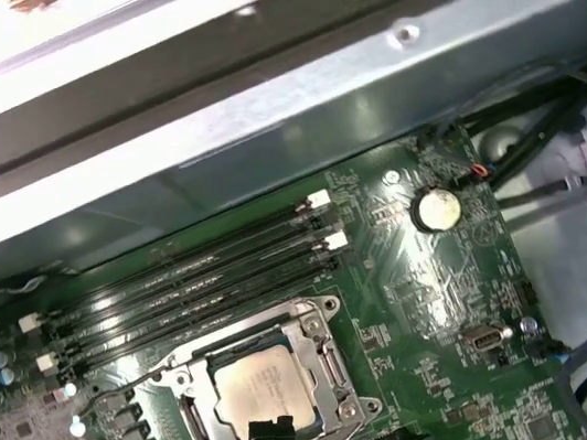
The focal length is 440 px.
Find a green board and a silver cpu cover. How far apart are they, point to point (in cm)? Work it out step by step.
Green board: pixel (412, 287), depth ~ 21.8 cm
Silver cpu cover: pixel (273, 364), depth ~ 21.1 cm
Gap across the image ~ 7.9 cm
Depth gap = 21.8 - 21.1 = 0.7 cm
Distance = sqrt(gap across the image**2 + depth gap**2) = sqrt(7.9**2 + 0.7**2) = 7.9 cm
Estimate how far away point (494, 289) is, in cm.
21.7
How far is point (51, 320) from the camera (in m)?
0.211
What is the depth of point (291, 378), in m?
0.211
